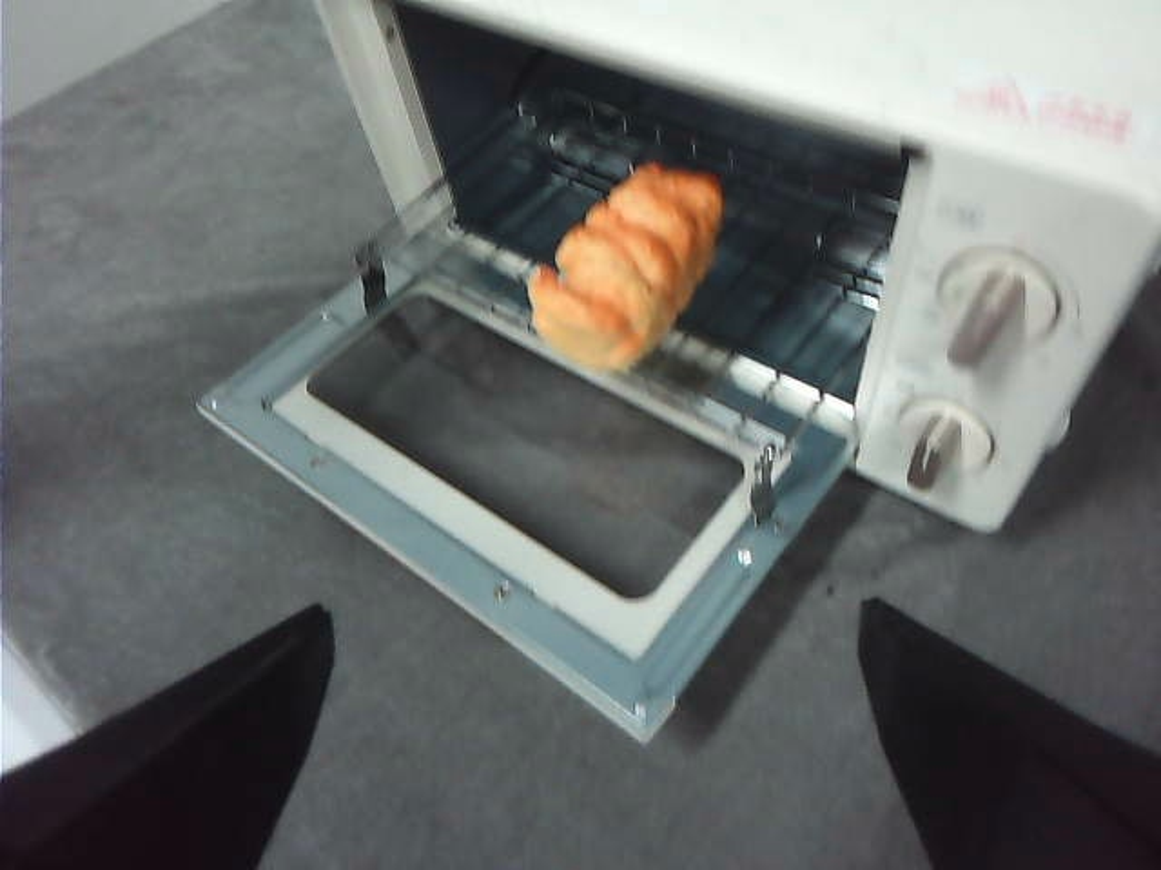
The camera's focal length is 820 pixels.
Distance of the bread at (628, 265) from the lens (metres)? 0.339
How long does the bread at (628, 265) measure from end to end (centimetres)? 10.5
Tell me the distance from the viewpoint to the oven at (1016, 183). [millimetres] 232
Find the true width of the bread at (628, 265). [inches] 2.3
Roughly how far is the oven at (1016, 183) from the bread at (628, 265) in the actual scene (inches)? 5.9
